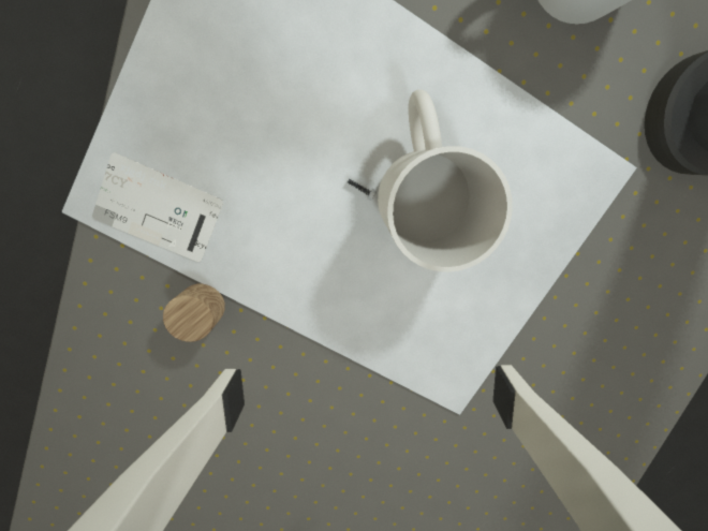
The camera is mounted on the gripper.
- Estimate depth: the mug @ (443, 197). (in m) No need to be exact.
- about 0.30 m
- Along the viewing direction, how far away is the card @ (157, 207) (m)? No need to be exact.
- about 0.30 m
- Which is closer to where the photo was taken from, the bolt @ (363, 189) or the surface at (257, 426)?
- the bolt @ (363, 189)
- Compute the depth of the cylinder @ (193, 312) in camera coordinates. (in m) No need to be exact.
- about 0.29 m
